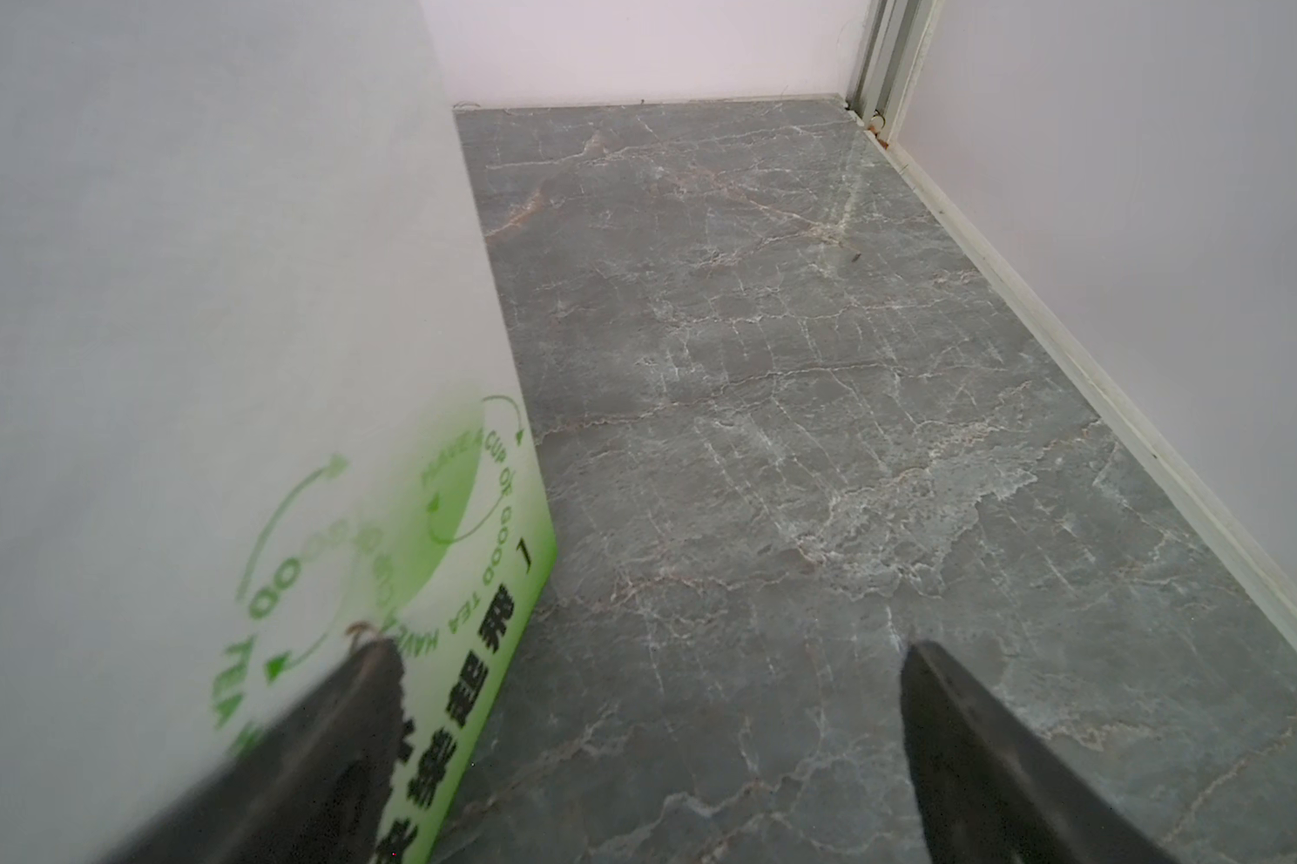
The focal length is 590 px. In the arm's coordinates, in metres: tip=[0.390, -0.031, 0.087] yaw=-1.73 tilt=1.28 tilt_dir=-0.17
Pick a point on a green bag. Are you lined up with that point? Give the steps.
Green bag: pixel (77, 293)
Going straight down, the gripper lands at: (643, 798)
Offset right in the picture ≈ -0.053 m
Offset up in the picture ≈ 0.007 m
Picture right, in the arm's axes = (cos(yaw), sin(yaw)) = (cos(-1.73), sin(-1.73)) = (-0.159, -0.987)
Picture up, in the arm's axes = (-sin(yaw), cos(yaw)) = (0.987, -0.159)
Move = offset right × picture right + offset up × picture up = -0.053 × (-0.159, -0.987) + 0.007 × (0.987, -0.159) = (0.015, 0.051) m
Target = tip + move = (0.390, -0.031) + (0.015, 0.051) = (0.405, 0.020) m
Length of the move = √(0.015² + 0.051²) = 0.053 m
Lined up (within 0.02 m)? 0.053 ≥ 0.02, so no
